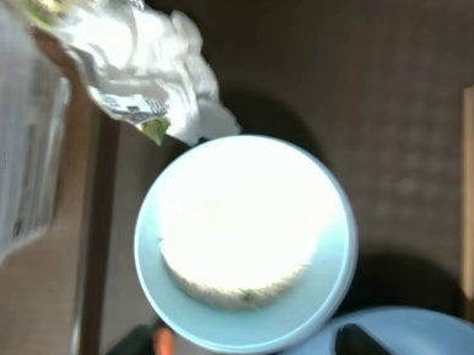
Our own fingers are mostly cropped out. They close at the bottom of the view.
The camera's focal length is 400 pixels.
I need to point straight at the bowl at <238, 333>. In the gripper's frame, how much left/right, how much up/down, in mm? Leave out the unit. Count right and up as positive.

(-5, -97)

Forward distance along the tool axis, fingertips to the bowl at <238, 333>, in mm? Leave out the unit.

105

